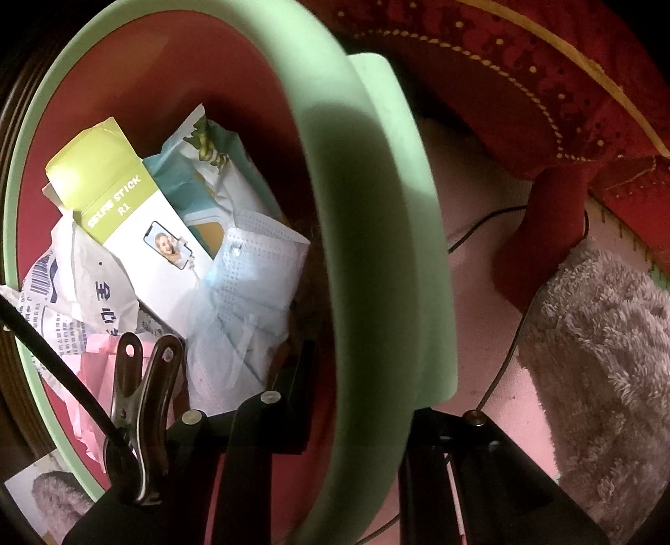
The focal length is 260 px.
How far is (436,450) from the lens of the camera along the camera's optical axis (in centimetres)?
5.8

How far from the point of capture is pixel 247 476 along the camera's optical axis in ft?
0.157

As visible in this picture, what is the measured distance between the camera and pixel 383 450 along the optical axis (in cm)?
4.4

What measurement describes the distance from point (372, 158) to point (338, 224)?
13 mm

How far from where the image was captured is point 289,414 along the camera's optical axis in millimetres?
77

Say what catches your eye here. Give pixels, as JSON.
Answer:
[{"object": "face mask", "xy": [251, 285]}, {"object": "thin black cable", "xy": [482, 220]}, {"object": "grey fluffy towel", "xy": [606, 356]}, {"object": "crumpled wrapper", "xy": [209, 167]}, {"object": "selfie stick box", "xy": [138, 221]}]

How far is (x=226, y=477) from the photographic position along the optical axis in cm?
4.7

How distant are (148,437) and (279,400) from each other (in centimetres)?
4.7

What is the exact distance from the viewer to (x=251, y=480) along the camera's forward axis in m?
0.047

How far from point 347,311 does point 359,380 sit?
1.3cm

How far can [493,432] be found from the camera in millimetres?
60

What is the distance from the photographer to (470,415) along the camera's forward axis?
2.75 inches

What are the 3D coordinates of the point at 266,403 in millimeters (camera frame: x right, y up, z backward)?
(-22, -41, -78)

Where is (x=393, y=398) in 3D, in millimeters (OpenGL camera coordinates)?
(11, -22, -44)
